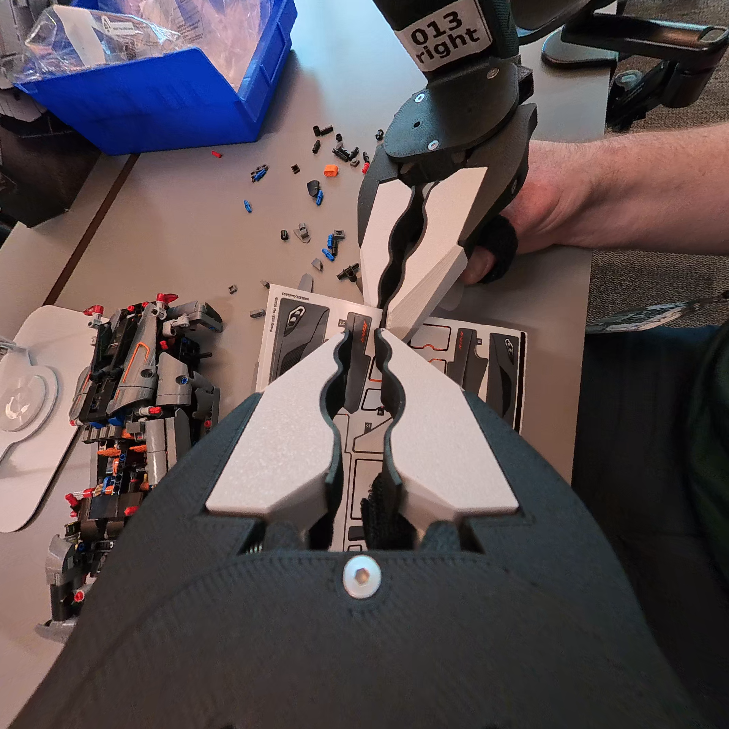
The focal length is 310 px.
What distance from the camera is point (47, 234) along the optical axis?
43.7cm

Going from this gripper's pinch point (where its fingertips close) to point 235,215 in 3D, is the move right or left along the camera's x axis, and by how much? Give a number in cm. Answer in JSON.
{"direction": "left", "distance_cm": 15.3}

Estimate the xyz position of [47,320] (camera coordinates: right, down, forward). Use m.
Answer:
(-0.385, -0.053, 0.372)

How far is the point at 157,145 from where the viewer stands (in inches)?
16.77

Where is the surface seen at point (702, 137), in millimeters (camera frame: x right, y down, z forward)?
(220, -148, 199)

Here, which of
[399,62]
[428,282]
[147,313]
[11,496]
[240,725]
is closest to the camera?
[240,725]

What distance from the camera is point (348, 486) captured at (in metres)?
0.164

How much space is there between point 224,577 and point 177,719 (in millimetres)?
15

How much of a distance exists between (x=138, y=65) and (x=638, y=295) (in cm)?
122.4

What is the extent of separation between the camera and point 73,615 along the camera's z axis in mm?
221

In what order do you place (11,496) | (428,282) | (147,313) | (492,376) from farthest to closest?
(11,496) > (147,313) > (492,376) > (428,282)

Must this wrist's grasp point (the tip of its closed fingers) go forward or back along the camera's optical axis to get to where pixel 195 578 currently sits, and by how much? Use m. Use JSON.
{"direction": "back", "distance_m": 0.103}

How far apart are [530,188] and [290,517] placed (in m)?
0.215

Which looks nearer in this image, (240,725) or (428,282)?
(240,725)

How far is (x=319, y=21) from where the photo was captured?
446mm

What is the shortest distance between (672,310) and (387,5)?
13.71 inches

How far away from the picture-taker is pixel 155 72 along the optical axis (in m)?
0.323

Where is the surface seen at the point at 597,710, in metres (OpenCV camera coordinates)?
(0.028, 0.042, 0.037)

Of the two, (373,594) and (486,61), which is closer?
(373,594)

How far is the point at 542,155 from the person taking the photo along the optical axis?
0.190 m

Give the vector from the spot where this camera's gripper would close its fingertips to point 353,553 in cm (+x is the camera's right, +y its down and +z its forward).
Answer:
(-0.2, 4.8, -9.9)

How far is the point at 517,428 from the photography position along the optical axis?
0.572 feet

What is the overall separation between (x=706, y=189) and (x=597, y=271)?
3.086ft

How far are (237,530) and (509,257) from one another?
0.594ft

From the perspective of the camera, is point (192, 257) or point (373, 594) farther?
point (192, 257)

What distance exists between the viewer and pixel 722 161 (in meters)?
0.197

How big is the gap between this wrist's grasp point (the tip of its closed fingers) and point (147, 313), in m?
0.233
